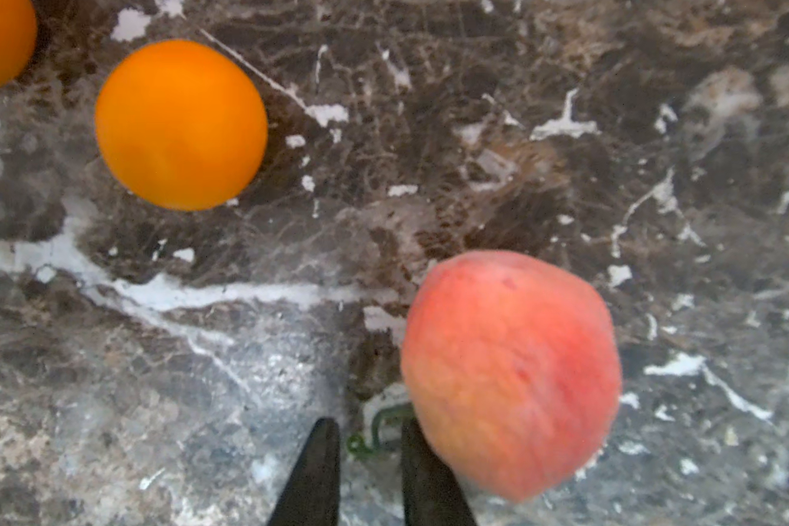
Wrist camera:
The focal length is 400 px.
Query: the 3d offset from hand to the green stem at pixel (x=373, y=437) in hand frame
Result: 0.0 inches to the right, 0.4 inches down and 0.3 inches forward to get there.
